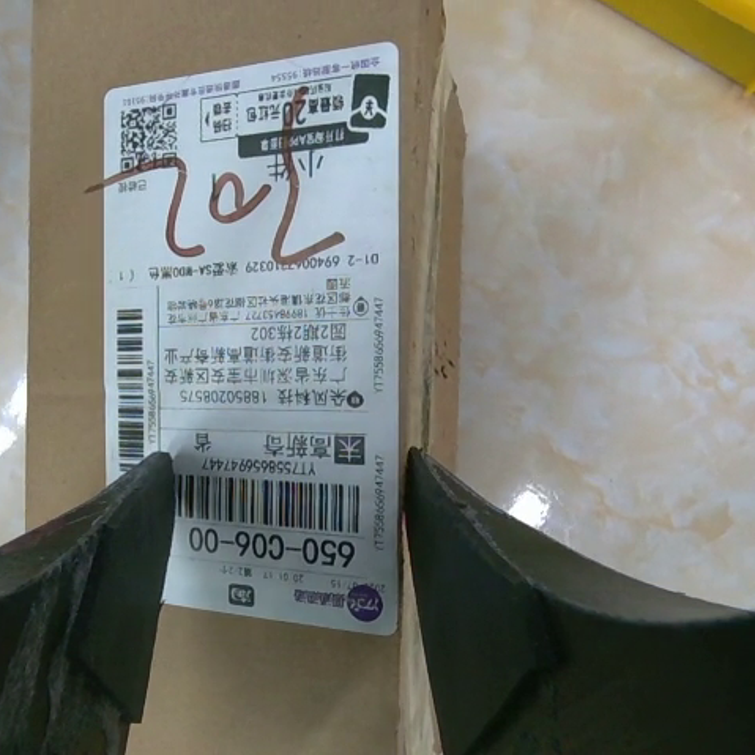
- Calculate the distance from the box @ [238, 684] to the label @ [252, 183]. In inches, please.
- ~4.7 in
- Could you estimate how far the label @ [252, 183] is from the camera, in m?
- ~0.144 m
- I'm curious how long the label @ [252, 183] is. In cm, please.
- ~12.8 cm
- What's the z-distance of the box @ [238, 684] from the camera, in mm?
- ~146 mm
